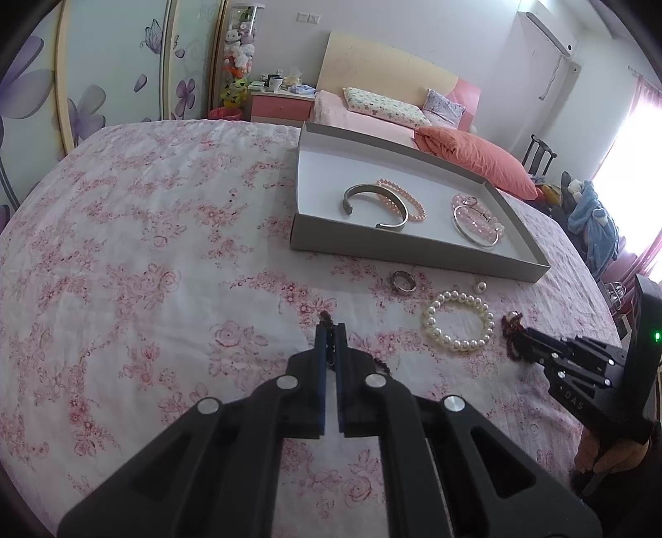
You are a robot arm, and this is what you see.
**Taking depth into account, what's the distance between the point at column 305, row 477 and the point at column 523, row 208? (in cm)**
approx 63.3 cm

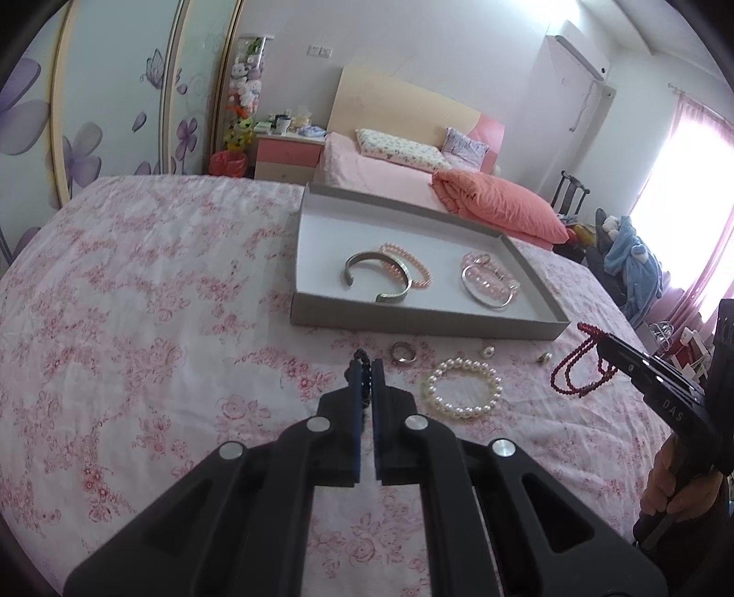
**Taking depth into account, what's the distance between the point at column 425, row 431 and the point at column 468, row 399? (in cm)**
approx 15.9 cm

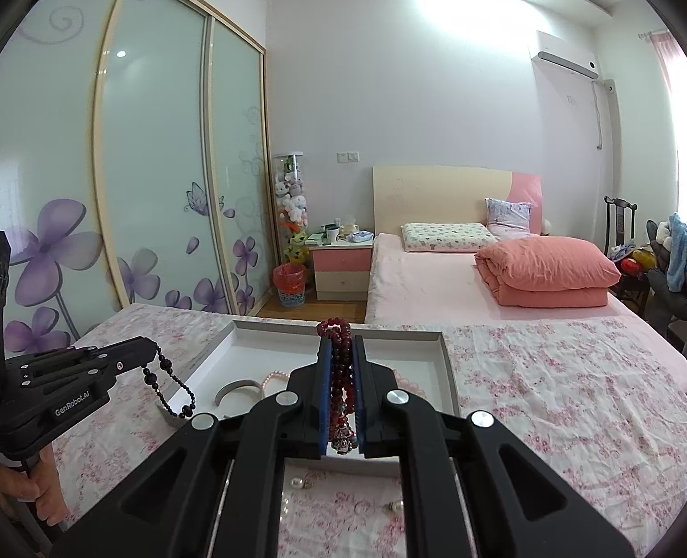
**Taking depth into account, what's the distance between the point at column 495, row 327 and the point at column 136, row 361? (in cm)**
approx 48.4 cm

